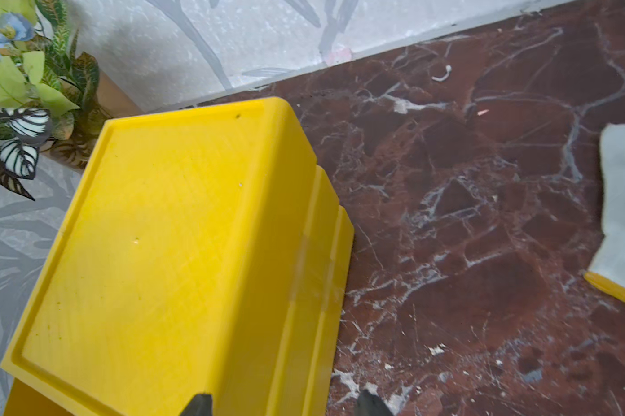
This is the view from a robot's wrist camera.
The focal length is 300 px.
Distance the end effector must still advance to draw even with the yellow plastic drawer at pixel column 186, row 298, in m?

0.078

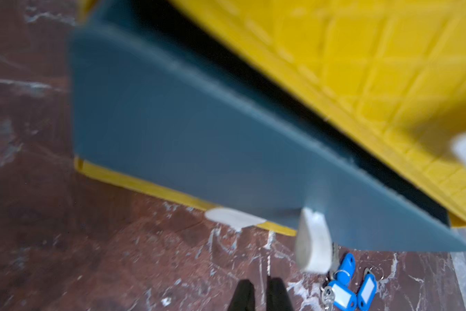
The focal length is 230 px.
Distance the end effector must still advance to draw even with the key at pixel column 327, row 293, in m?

0.103

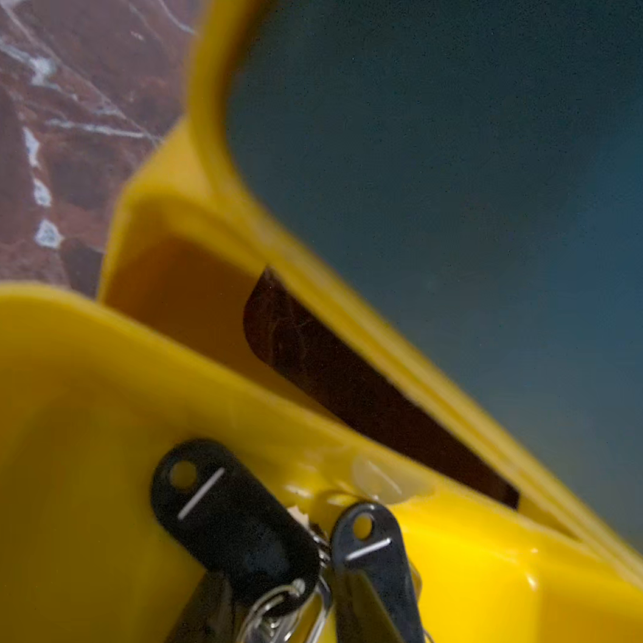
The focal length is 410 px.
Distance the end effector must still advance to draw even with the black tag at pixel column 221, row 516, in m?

0.012

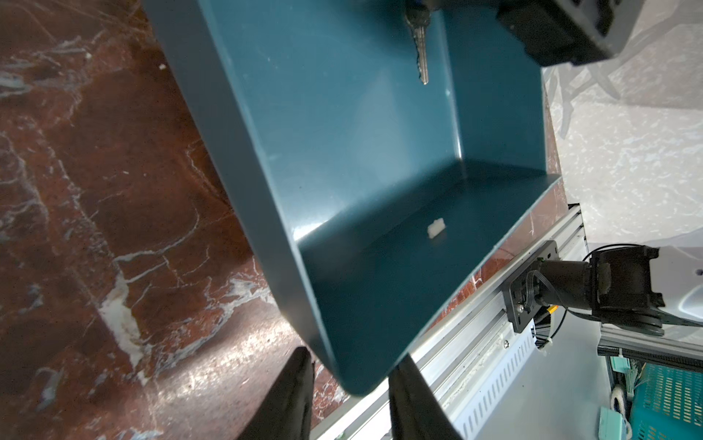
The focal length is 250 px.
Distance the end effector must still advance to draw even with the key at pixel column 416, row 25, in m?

0.137

